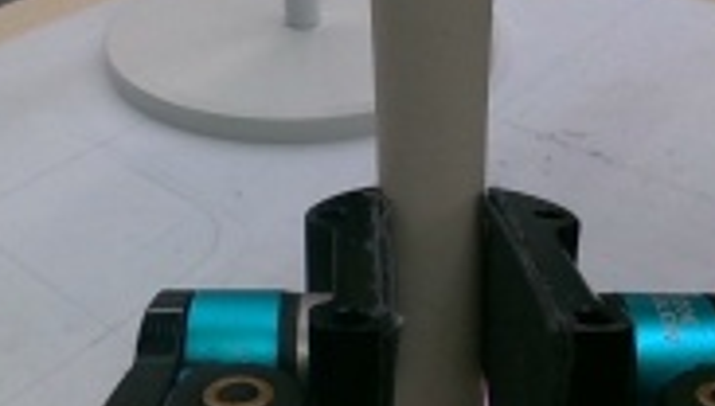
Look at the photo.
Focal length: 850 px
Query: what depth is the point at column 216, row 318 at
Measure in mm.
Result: 85 millimetres
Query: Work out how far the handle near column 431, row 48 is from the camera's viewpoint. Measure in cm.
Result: 9.5 centimetres
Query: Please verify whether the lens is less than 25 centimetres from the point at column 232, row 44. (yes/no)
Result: No
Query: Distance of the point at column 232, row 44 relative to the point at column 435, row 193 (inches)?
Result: 14.1 inches
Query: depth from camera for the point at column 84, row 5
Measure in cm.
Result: 52.2 centimetres
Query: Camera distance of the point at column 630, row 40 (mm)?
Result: 465 millimetres
